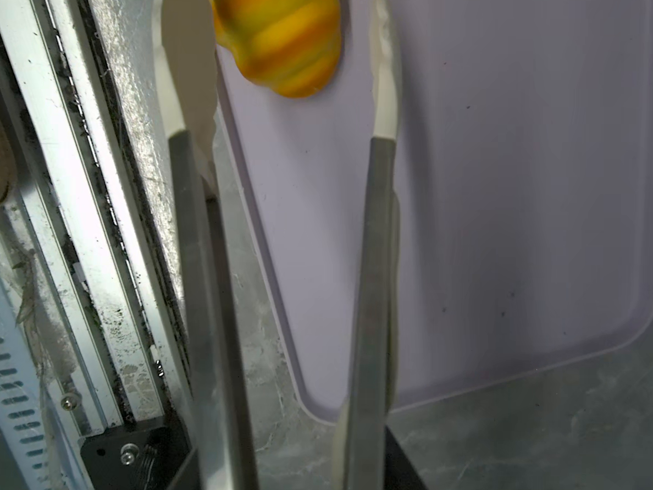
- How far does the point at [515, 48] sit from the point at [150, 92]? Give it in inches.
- 8.5 inches
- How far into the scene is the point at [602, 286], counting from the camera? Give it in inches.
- 11.5 inches
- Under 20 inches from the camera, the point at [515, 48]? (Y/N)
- Y
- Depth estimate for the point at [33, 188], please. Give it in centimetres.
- 20.6 centimetres
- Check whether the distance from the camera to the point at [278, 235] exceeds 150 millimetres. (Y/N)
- Y
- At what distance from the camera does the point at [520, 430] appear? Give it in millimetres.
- 326 millimetres
